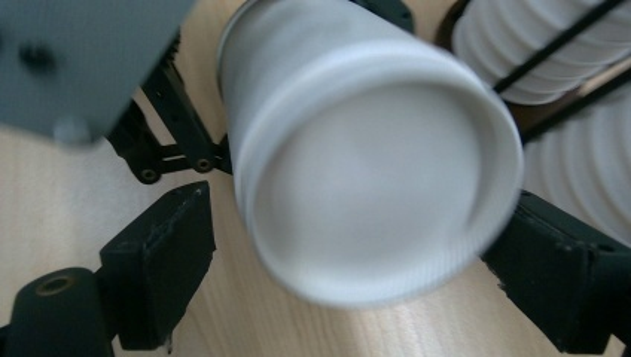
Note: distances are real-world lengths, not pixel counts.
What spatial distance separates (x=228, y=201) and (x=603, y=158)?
0.186m

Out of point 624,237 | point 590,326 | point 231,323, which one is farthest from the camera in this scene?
point 231,323

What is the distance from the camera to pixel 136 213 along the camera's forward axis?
0.189 meters

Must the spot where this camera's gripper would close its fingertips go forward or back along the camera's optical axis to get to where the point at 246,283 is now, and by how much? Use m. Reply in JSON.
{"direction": "forward", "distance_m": 0.071}

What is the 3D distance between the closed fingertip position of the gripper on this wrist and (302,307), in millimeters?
98

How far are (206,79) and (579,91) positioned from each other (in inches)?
9.93

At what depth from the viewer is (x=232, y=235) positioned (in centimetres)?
19.0

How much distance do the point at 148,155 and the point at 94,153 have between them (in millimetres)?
95

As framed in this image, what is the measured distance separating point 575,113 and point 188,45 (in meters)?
0.230

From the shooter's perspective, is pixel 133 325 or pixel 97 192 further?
pixel 97 192

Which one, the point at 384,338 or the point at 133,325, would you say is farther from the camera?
the point at 384,338

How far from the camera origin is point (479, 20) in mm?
191

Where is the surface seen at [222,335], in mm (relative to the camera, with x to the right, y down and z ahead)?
(-50, 86, 176)

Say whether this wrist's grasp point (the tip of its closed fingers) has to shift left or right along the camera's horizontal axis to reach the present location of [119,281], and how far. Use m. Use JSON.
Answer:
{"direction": "left", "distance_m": 0.046}

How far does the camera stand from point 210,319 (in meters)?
0.178

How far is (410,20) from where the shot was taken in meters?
0.130

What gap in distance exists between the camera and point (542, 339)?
0.186m

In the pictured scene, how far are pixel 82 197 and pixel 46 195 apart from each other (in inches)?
0.81

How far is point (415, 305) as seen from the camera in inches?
7.33

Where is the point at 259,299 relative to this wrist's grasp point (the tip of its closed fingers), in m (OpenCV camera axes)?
(-0.040, 0.062, 0.070)

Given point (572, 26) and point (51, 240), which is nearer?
point (572, 26)

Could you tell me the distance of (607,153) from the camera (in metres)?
0.135

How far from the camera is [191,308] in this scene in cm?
17.8

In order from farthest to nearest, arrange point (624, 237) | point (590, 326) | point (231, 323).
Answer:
point (231, 323) → point (624, 237) → point (590, 326)

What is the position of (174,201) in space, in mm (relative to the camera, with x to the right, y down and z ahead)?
(-35, 6, 81)

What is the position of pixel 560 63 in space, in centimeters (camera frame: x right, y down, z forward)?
(12.9, -6.0, 16.9)

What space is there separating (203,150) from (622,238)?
0.186 metres
